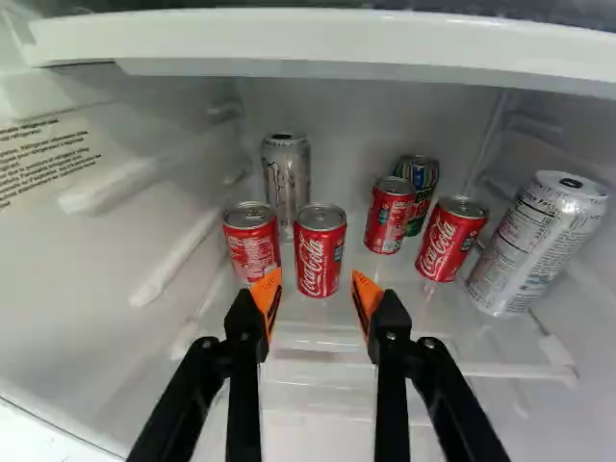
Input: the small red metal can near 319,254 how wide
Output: roughly 5.1 centimeters
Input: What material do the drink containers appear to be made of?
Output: Thin metal, likely aluminum.
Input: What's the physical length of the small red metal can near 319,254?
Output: roughly 10.9 centimeters
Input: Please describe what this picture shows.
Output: The picture shows a black gripper with orange tips reaching into a white refrigerator that holds several red soda cans, a partly green can and two taller silver or white cans.
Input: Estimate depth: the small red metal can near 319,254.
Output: roughly 23.6 centimeters
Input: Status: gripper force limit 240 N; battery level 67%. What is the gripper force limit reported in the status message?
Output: The reported gripper force limit is 240 N.
